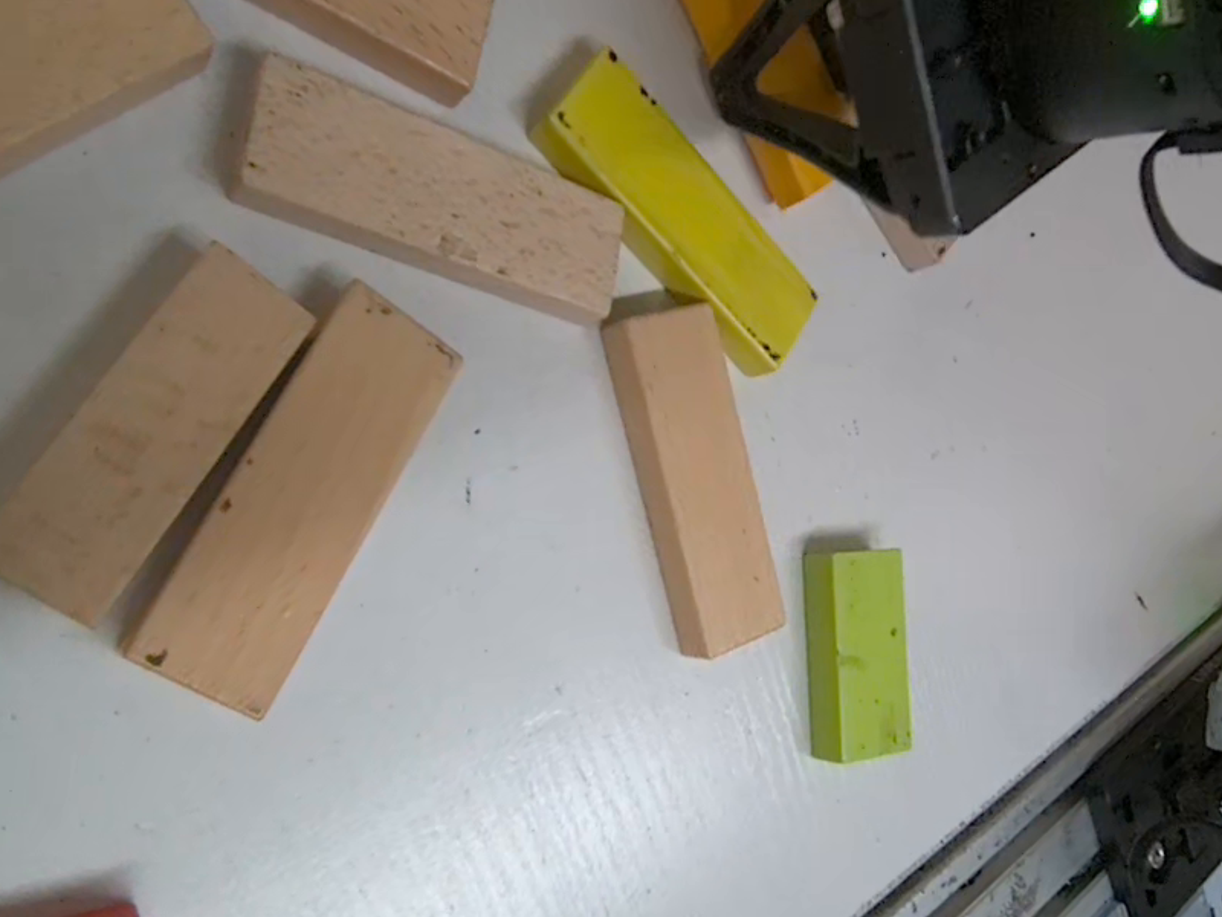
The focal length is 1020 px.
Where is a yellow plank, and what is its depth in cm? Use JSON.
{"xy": [604, 136], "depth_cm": 26.2}
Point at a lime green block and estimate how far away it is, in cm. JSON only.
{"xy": [848, 581], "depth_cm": 30.6}
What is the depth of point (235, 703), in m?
0.208
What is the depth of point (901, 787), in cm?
33.3
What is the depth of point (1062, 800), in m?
0.381
